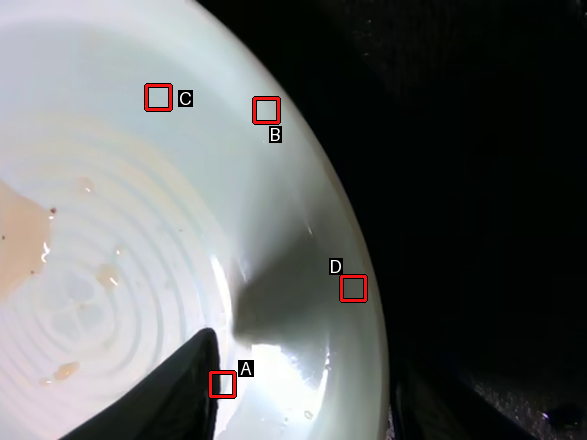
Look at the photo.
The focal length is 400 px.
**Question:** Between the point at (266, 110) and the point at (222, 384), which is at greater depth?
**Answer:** The point at (222, 384)

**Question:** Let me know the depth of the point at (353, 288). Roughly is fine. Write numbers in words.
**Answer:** Eighty-eight millimetres

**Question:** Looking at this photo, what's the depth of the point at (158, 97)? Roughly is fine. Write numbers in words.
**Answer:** Ninety-four millimetres

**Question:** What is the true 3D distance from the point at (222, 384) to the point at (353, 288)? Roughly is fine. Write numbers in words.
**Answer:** Forty-seven millimetres

